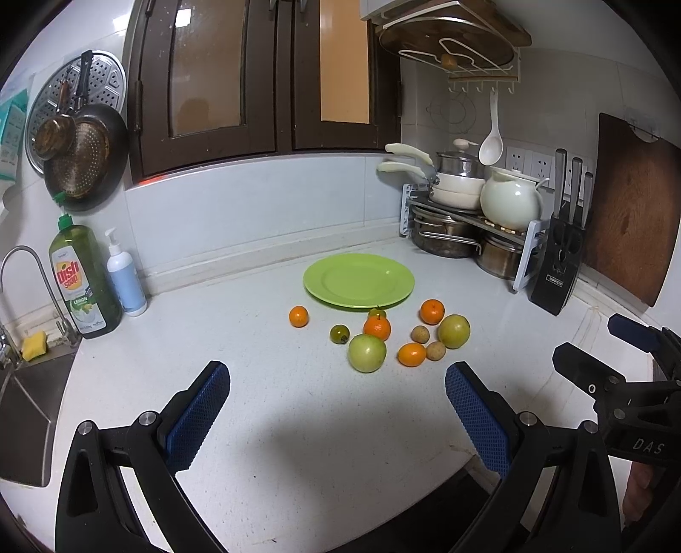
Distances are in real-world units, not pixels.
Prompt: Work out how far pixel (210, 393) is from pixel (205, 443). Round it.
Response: approx. 22 cm

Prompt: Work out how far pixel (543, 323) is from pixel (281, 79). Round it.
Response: approx. 81 cm

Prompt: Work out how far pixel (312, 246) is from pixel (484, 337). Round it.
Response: approx. 45 cm

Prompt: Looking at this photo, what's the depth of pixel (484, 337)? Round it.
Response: approx. 38 cm

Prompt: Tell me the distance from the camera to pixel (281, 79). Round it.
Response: approx. 48 cm

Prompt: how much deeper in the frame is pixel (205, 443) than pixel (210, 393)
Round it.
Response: approx. 14 cm

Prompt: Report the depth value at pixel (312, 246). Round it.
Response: approx. 66 cm

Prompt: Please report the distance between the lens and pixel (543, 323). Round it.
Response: approx. 40 cm

